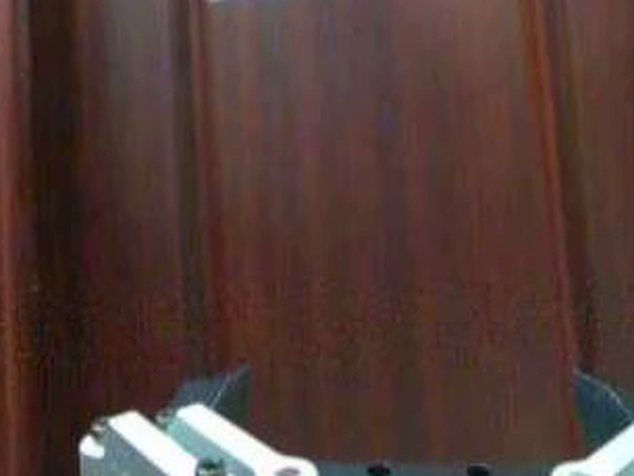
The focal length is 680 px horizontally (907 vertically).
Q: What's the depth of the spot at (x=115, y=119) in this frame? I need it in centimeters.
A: Approximately 80.4 centimeters.
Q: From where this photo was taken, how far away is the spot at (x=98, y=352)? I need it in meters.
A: The camera is 0.794 meters from the spot at (x=98, y=352).
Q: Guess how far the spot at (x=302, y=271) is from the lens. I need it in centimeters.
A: It's 77.5 centimeters away.
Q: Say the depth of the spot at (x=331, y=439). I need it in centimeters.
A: 76.8 centimeters.
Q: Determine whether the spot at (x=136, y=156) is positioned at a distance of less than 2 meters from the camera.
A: yes
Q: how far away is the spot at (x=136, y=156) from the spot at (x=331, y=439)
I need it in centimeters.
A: That's roughly 32.9 centimeters.
